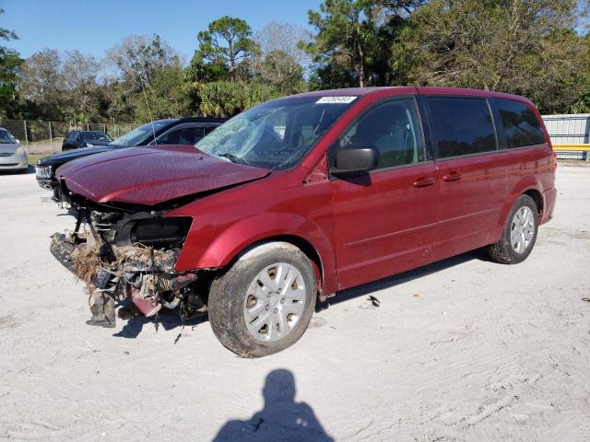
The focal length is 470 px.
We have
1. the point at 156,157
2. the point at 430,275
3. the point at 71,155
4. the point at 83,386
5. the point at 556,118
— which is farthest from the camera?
the point at 556,118

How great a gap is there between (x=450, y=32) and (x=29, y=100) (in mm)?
41192

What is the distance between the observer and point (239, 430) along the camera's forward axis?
2.56 metres

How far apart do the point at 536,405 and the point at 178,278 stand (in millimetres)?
2271

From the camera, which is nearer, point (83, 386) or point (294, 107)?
point (83, 386)

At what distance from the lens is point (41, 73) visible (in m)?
48.0

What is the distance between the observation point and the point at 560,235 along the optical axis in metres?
6.84

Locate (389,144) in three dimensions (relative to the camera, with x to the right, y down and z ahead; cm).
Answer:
(79, -64, 396)

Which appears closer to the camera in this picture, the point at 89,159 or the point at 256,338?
the point at 256,338

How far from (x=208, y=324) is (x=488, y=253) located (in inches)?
134

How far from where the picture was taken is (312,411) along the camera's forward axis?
272 cm

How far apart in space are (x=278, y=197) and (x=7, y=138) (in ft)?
56.3

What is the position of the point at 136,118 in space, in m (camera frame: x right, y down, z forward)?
(-14.26, -9.27, 42.66)

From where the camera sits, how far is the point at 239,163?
12.1 ft

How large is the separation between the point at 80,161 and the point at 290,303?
83.7 inches

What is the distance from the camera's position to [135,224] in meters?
3.18

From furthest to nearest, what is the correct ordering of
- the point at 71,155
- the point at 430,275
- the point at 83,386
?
1. the point at 71,155
2. the point at 430,275
3. the point at 83,386

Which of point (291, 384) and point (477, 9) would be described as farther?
point (477, 9)

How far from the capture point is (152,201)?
2895mm

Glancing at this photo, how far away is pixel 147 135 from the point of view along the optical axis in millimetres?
9016

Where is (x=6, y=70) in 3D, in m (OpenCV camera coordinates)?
(-27.23, -14.25, 44.72)

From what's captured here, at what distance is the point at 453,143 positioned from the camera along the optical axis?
442 cm

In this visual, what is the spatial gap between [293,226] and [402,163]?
1.27m
